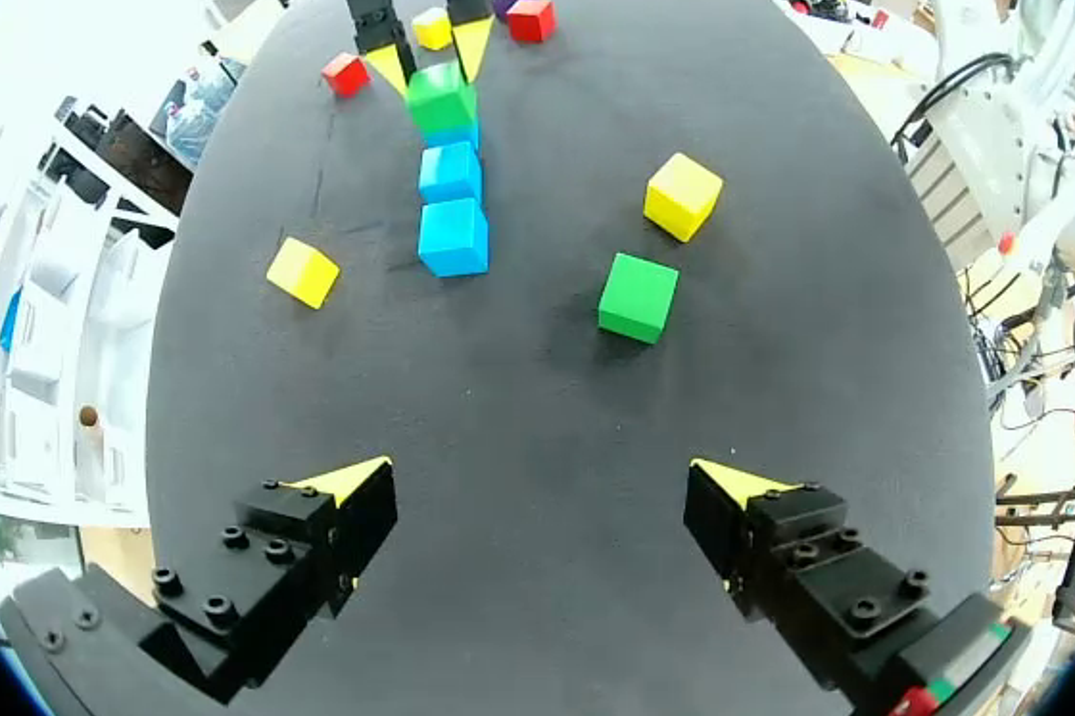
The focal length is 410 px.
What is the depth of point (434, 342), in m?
0.213
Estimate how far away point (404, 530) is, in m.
0.182
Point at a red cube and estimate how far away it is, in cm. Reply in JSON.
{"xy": [530, 20], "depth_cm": 26.7}
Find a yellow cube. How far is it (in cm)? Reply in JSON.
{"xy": [684, 192], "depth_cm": 18.8}
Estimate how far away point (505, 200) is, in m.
0.236
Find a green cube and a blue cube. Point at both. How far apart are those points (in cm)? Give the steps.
Green cube: pixel (638, 294), depth ≈ 17.6 cm
Blue cube: pixel (453, 233), depth ≈ 19.9 cm
Difference in the image plane ≈ 9.3 cm
Depth difference = 19.9 - 17.6 = 2.3 cm
Total distance = sqrt(difference in the image plane^2 + depth difference^2) = sqrt(9.3^2 + 2.3^2) = 9.6 cm
